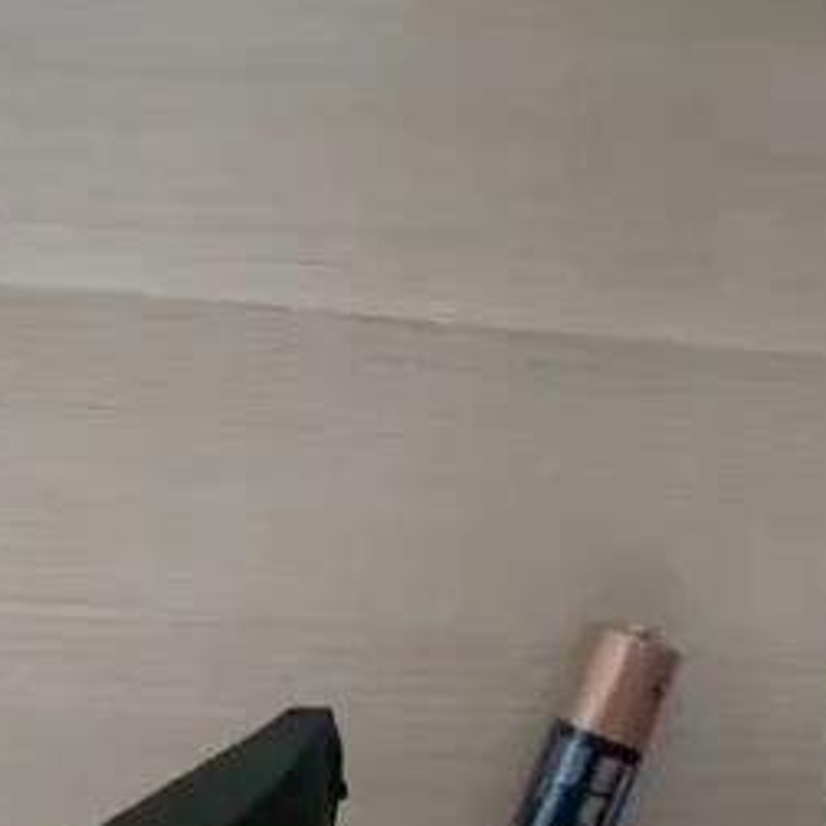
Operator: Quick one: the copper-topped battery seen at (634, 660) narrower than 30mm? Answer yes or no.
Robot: yes
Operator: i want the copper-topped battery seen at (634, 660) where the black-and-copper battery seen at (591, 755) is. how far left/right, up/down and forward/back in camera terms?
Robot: 7mm left; 13mm down; 4mm back
